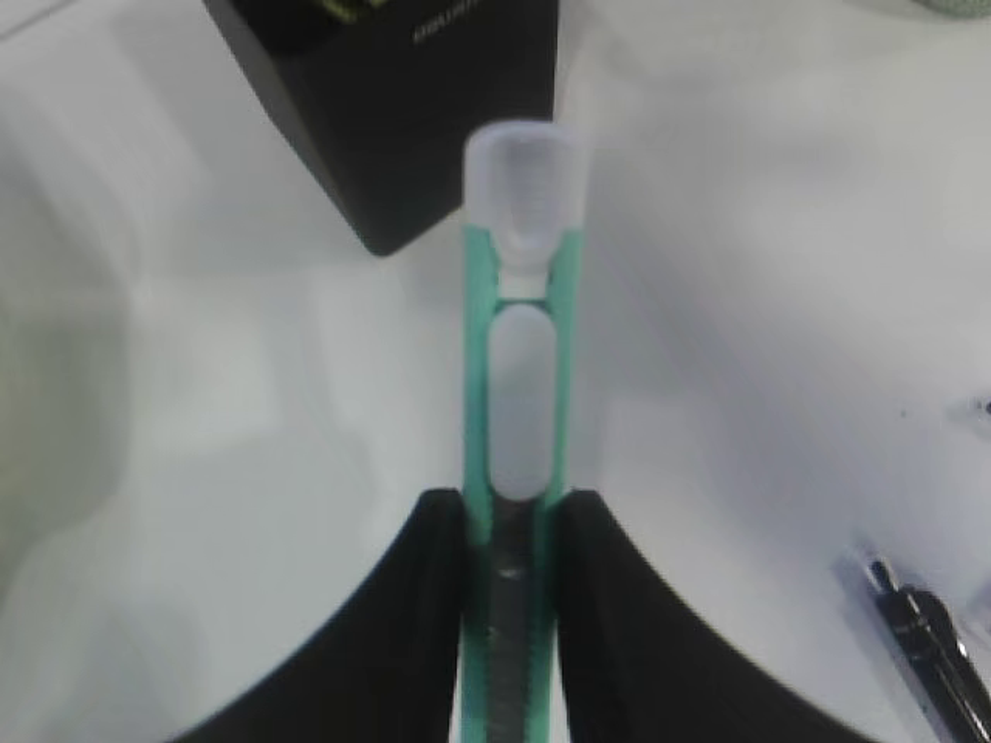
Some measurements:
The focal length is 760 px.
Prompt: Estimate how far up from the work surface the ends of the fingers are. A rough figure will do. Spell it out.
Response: Eleven centimetres.

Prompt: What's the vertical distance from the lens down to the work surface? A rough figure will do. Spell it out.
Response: Twenty-three centimetres.

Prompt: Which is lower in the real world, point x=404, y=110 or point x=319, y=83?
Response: Point x=404, y=110.

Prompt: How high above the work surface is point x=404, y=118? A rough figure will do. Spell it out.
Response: Six centimetres.

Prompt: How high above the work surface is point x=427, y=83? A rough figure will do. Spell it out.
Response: Seven centimetres.

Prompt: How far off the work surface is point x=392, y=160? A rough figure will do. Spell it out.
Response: Five centimetres.

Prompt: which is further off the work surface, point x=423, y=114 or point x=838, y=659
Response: Point x=423, y=114.

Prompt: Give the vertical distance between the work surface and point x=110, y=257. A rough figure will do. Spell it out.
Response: Zero centimetres.

